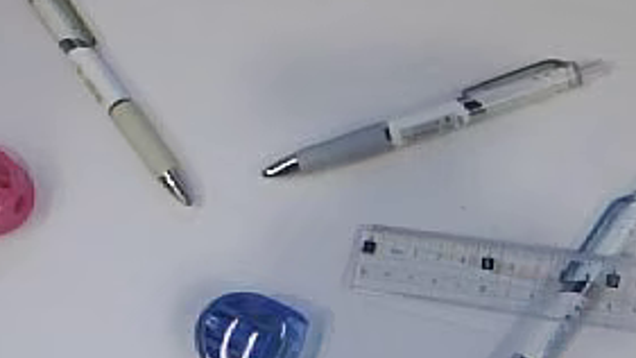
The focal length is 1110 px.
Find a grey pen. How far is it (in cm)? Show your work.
Location: (530, 82)
Endpoints: (269, 178), (593, 61)
Size in the image = sqrt((593 - 269)**2 + (178 - 61)**2) = 344 px
True size ~ 14.5 cm
Distance = focal length * true size / size in the image = 1110 * 14.5 / 344 = 46.8 cm
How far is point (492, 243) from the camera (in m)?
0.447
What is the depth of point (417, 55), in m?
0.479
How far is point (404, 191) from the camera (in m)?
0.461
